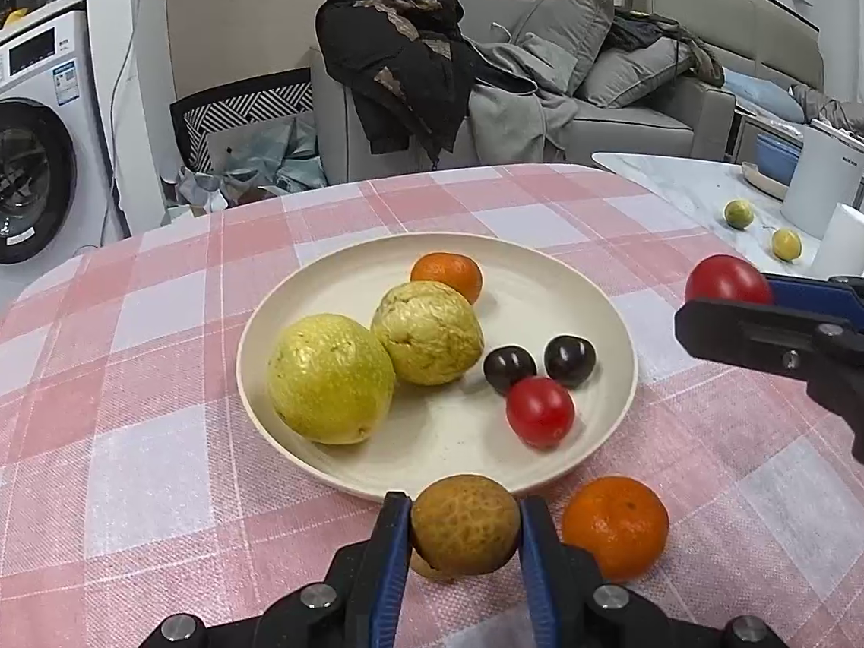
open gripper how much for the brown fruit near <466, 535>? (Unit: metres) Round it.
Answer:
0.03 metres wide.
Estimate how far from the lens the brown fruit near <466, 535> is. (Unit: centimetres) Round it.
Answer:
11 centimetres from the camera.
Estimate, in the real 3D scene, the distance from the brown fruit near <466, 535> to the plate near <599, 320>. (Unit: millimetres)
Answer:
173 millimetres
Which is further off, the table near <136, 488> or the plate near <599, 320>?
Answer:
the plate
